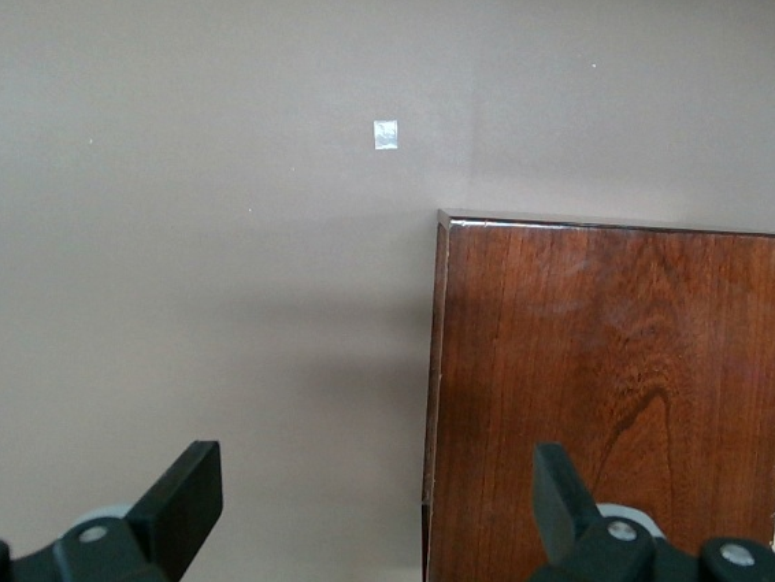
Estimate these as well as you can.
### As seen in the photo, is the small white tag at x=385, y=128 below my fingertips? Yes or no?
No

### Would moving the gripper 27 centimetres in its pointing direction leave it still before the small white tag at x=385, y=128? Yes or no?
Yes

